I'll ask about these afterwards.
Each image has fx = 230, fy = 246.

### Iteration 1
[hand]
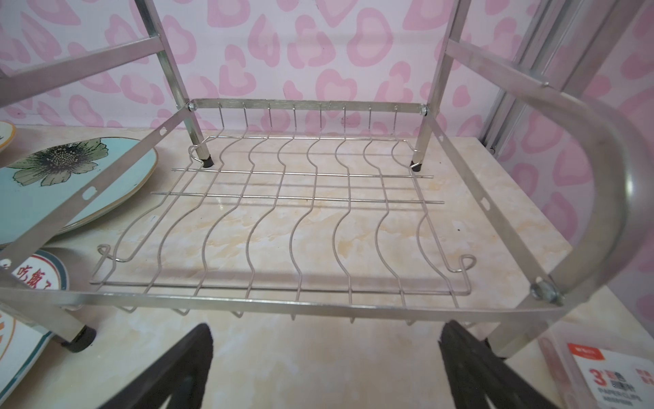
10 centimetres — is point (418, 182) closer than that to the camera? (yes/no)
No.
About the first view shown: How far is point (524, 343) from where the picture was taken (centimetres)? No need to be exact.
15
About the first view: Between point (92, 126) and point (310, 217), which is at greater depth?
point (92, 126)

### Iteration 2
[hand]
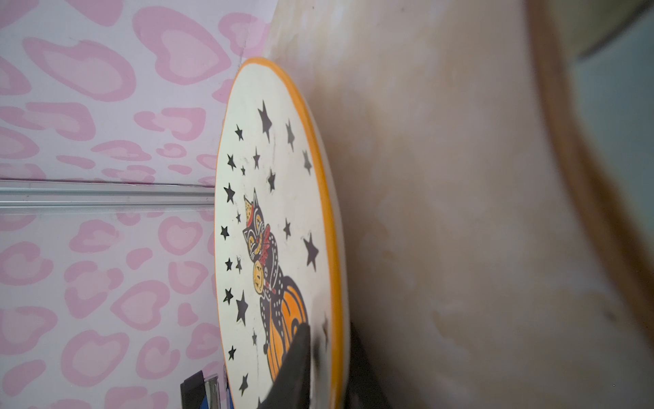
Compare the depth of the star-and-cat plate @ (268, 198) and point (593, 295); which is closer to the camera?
point (593, 295)

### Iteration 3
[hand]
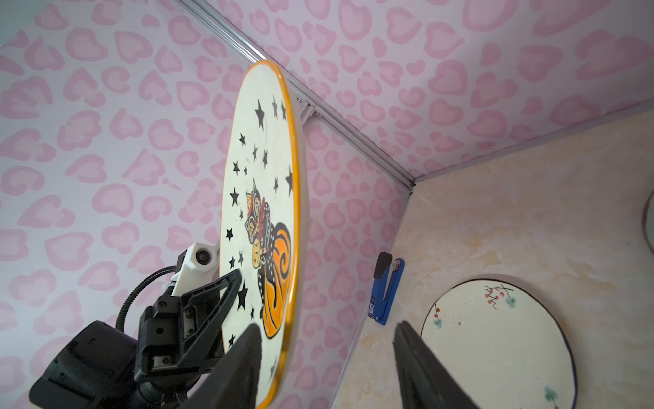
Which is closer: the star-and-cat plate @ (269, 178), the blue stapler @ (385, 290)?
star-and-cat plate
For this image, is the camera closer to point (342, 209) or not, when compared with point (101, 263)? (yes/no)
No.
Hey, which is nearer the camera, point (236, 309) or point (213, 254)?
point (236, 309)
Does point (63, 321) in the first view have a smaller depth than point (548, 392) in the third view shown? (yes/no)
Yes.

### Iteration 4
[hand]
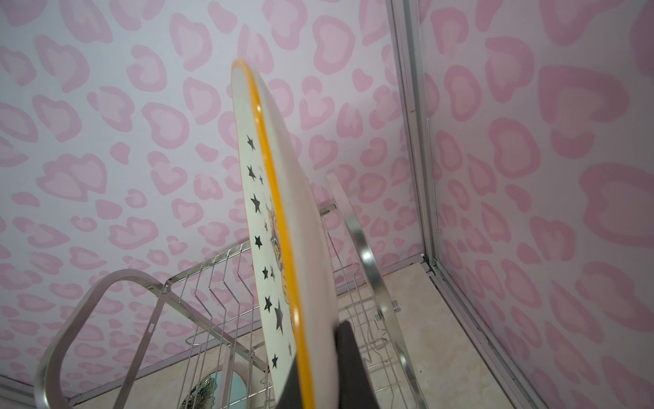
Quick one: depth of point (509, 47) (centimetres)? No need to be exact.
23
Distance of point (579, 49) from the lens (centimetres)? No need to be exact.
18
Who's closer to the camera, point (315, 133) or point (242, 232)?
point (315, 133)
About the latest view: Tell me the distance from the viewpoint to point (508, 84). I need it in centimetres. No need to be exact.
24
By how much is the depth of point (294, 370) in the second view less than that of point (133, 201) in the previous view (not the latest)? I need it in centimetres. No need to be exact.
43
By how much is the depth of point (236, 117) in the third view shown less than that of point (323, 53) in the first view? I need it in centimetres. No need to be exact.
14
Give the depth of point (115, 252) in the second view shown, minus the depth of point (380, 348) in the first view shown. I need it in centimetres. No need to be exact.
21
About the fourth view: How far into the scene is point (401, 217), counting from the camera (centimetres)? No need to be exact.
57
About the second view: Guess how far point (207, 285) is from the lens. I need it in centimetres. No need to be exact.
44
